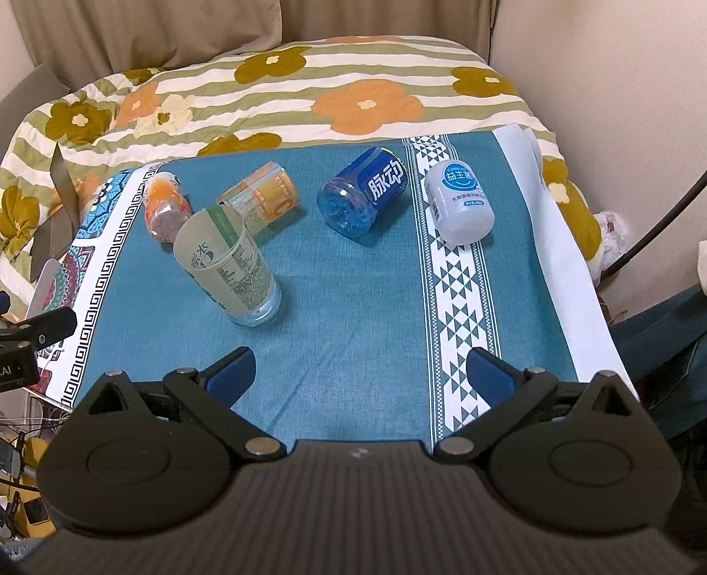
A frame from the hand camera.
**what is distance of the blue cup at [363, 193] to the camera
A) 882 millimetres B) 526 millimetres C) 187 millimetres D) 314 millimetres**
D

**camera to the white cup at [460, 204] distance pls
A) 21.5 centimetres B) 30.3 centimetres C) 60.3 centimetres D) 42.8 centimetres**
B

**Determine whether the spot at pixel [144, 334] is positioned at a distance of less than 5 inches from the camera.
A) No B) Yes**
A

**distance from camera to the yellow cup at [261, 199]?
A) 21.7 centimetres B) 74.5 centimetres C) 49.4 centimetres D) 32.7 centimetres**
D

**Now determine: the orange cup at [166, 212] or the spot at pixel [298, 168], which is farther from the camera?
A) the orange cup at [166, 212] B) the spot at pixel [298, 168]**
B

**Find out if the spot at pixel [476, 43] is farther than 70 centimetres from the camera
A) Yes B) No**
A

